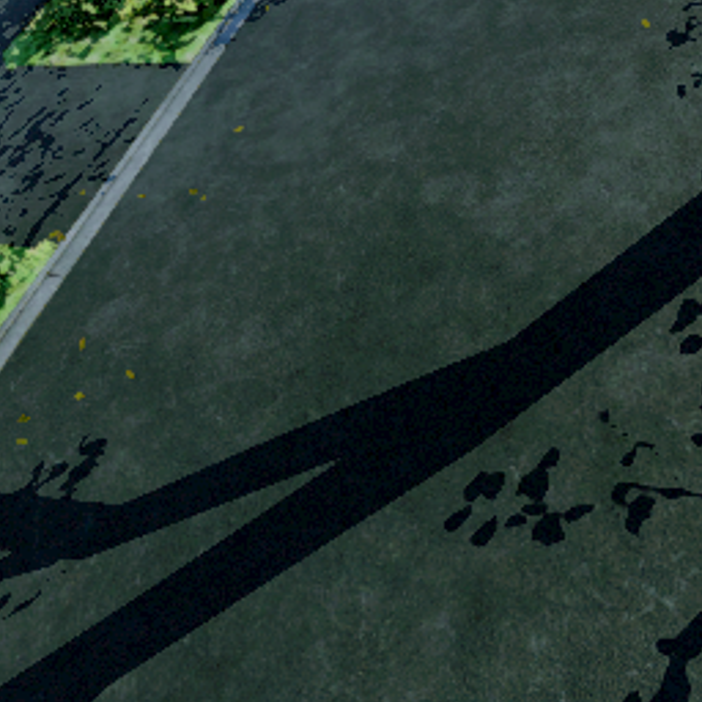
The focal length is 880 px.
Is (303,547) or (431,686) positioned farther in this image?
(303,547)

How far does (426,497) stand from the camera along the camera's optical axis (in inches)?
177

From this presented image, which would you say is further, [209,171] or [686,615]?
[209,171]

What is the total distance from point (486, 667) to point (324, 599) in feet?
2.98

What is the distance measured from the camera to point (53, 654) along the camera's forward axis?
4923 mm

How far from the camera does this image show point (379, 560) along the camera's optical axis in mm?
4406

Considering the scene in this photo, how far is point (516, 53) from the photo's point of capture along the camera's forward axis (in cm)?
638

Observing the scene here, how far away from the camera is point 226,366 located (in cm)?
568

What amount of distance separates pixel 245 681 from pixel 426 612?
3.10 feet

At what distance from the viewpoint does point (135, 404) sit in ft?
19.1

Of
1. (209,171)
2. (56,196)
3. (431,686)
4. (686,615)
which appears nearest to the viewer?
(686,615)

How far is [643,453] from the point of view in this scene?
163 inches

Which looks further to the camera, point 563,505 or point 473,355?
point 473,355

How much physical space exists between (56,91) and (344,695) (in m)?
6.92

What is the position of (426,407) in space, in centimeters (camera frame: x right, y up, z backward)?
(43, -30, -483)

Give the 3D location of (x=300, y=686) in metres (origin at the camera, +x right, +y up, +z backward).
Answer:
(-0.22, -1.56, -4.20)

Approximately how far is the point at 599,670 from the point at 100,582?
2.80 m

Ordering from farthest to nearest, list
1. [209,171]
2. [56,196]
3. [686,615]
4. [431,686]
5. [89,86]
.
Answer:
[89,86], [56,196], [209,171], [431,686], [686,615]

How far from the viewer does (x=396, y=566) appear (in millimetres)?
4353

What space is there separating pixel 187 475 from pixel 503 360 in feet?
6.45

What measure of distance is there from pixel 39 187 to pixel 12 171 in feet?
1.68

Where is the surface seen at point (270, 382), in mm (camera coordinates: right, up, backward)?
(-470, -182, -5437)

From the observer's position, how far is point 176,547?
5.00m
